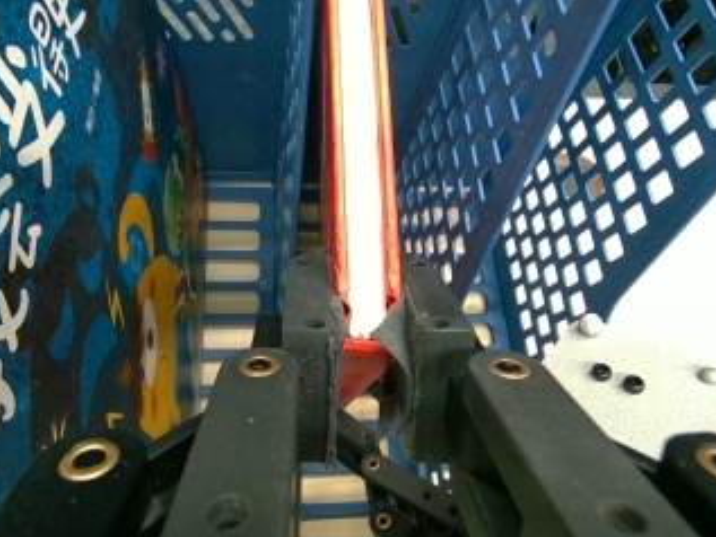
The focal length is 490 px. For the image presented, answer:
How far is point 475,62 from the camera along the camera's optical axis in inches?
8.81

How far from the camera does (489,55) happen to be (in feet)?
0.693

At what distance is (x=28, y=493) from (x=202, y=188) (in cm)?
29.8

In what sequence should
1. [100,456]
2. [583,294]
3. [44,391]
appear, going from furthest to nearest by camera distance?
[583,294]
[44,391]
[100,456]

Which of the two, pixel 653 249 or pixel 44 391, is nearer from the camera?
pixel 44 391

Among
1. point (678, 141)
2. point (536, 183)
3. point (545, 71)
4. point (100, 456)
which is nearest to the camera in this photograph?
point (100, 456)

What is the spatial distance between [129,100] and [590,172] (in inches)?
9.18

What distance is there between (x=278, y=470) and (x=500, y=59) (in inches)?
7.61

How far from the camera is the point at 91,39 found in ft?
0.448

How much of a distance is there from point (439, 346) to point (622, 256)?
209 mm

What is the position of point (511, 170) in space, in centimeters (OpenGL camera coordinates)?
(5.9, 3.8, -19.4)

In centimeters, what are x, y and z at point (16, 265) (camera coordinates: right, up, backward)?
(-7.1, 0.1, -9.5)

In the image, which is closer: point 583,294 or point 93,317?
point 93,317

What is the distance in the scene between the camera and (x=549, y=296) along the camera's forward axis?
1.018 ft

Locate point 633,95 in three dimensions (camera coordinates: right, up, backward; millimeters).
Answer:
(142, 89, -265)

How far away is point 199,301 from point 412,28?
0.661 feet

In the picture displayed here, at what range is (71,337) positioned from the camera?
0.391 feet

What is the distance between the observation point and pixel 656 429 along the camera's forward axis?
120mm

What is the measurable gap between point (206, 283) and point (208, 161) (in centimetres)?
8.8

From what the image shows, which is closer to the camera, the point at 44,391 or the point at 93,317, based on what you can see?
the point at 44,391

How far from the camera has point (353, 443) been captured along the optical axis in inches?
7.57

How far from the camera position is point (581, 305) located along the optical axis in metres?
0.284

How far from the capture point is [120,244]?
0.517 feet
